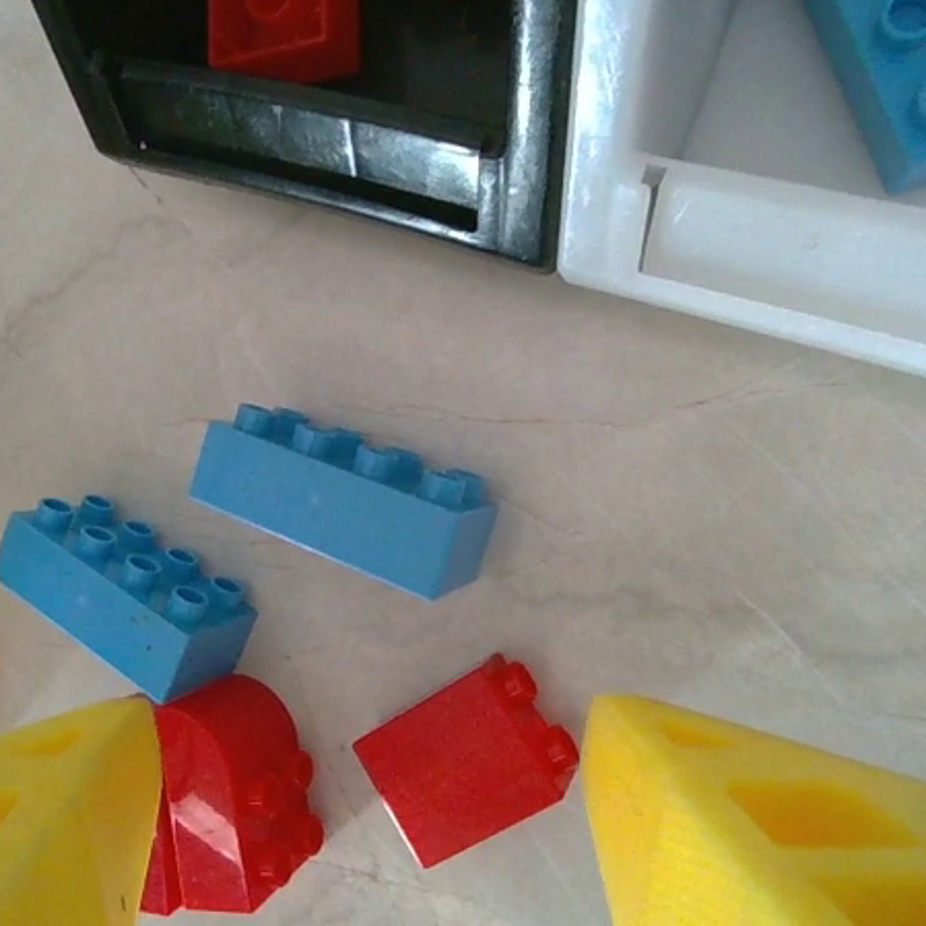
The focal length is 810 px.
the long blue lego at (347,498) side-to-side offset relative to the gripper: 4mm to the left
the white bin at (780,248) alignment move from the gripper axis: 67mm to the right, 42mm up
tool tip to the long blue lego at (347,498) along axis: 80mm
